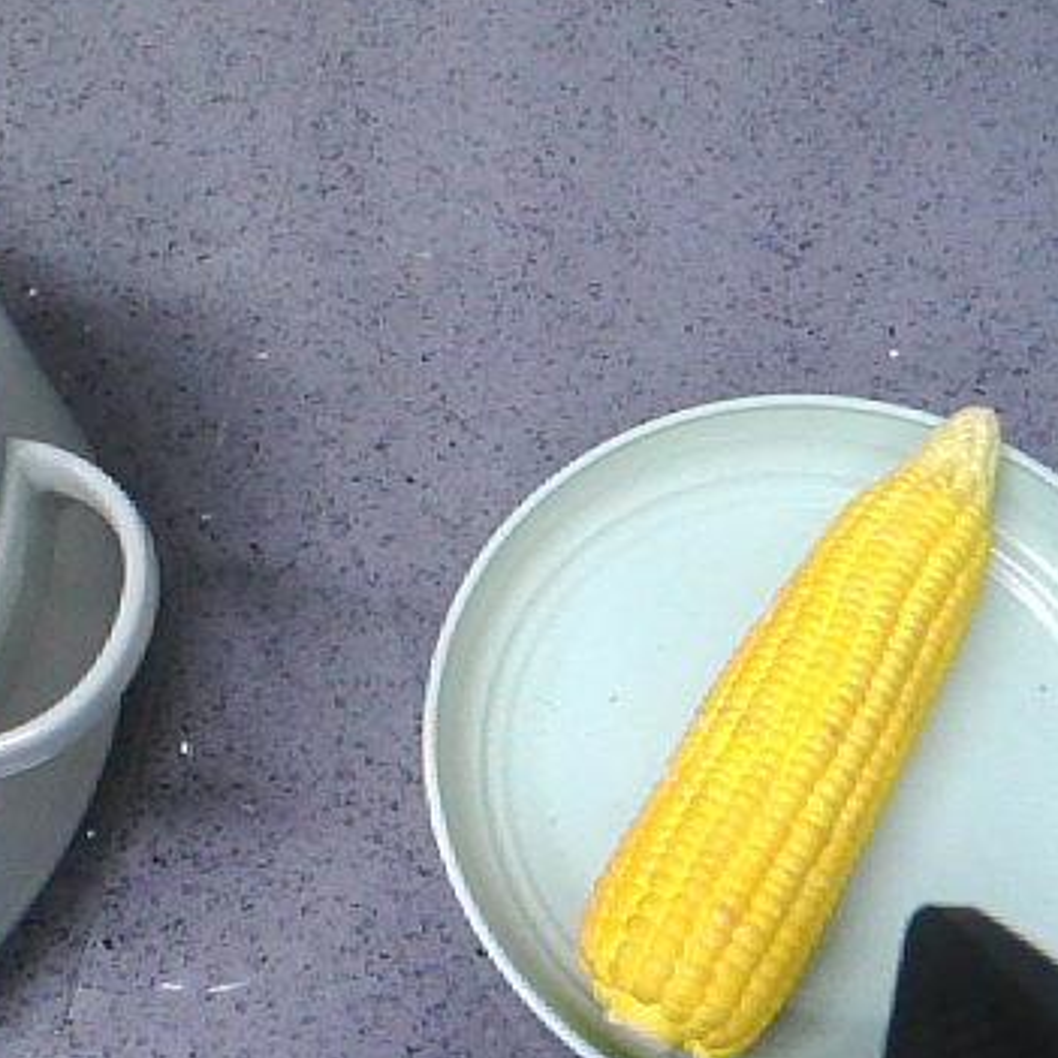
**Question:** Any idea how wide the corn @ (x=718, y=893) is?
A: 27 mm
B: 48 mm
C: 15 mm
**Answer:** B: 48 mm

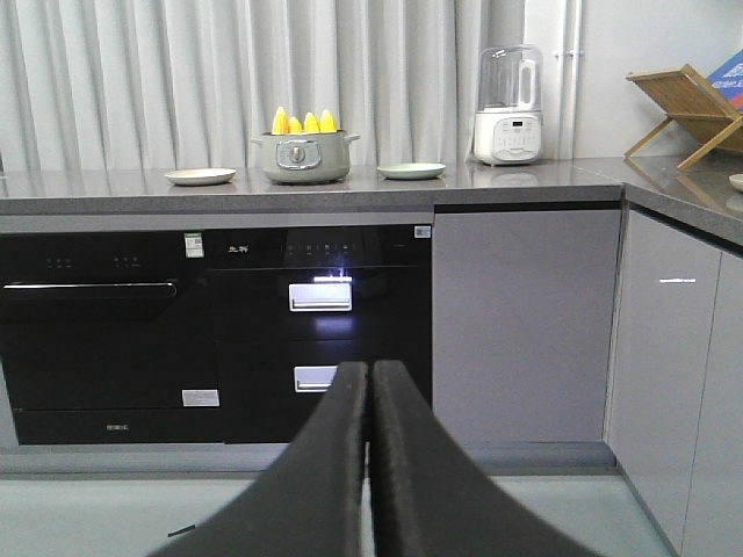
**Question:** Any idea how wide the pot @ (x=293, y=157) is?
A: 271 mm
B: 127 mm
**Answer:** B: 127 mm

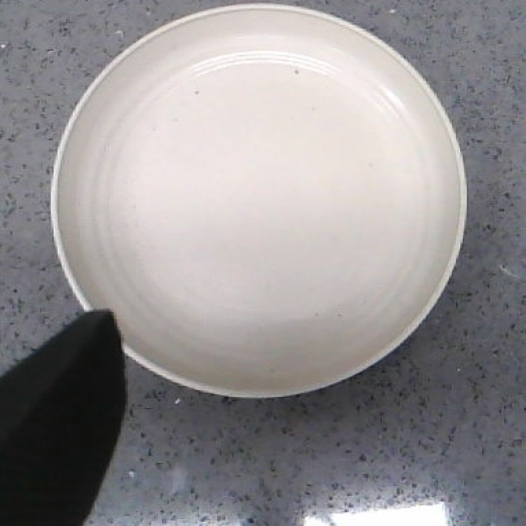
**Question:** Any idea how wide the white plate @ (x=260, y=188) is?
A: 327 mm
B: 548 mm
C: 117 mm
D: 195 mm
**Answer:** D: 195 mm

